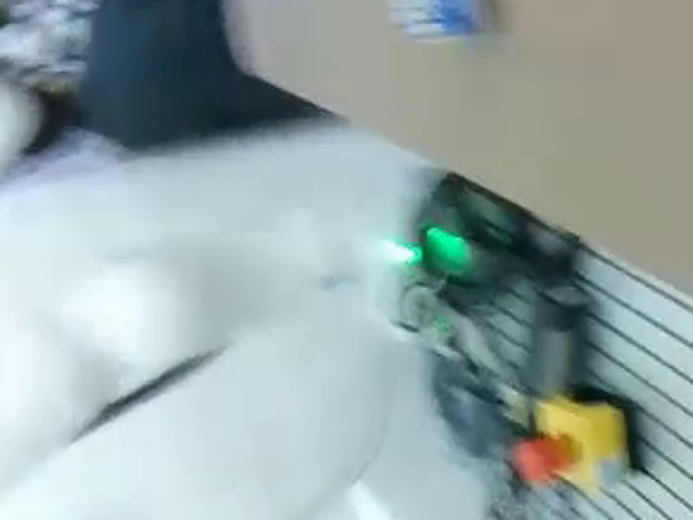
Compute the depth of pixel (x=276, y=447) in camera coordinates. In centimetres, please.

The camera is 198.0 cm from pixel (x=276, y=447).

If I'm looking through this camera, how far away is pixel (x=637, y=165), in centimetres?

I'd estimate 43.5 cm.

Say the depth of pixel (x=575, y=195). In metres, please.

The depth is 0.492 m.

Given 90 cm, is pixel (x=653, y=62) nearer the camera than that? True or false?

True.

